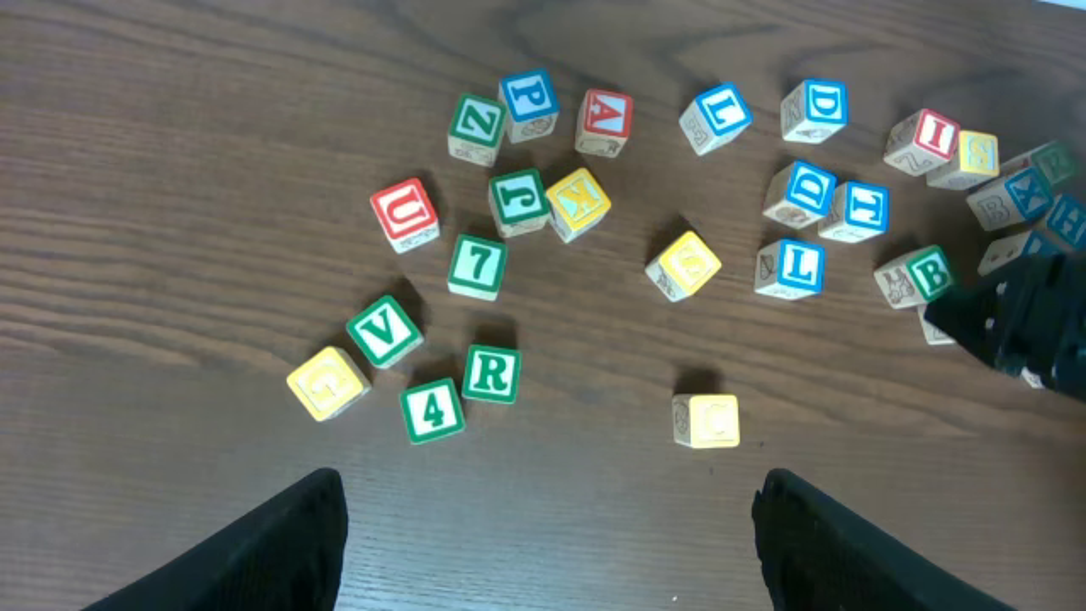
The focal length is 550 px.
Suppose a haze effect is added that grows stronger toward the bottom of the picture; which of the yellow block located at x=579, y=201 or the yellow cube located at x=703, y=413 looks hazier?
The yellow cube.
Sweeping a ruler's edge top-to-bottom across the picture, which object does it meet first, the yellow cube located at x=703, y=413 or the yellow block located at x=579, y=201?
The yellow block.
